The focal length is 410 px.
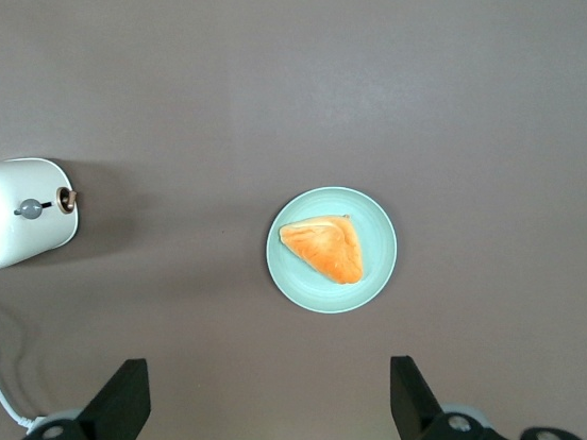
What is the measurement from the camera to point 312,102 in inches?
23.87

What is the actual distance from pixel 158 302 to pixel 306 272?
24.0cm

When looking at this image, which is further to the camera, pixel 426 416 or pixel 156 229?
pixel 156 229

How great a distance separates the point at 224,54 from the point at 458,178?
0.400 meters

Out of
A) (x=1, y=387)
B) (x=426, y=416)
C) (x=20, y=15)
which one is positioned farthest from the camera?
(x=1, y=387)

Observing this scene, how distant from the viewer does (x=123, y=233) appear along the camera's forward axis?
0.634m

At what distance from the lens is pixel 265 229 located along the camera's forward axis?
0.637m

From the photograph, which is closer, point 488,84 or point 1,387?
point 488,84

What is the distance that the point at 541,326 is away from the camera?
67.9cm

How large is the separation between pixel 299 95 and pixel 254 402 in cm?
50.4

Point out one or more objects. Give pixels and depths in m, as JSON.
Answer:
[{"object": "toaster button", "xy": [30, 207], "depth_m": 0.482}]

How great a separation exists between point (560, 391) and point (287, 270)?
0.525 m

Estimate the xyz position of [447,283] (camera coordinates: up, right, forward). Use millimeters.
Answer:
(-103, 249, 661)

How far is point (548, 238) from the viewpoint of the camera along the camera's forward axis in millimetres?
653

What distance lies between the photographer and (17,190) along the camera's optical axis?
492 mm

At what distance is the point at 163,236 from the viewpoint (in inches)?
25.05

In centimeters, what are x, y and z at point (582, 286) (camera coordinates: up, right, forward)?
(-11.0, 47.9, 66.9)

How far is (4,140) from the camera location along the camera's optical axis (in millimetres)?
605
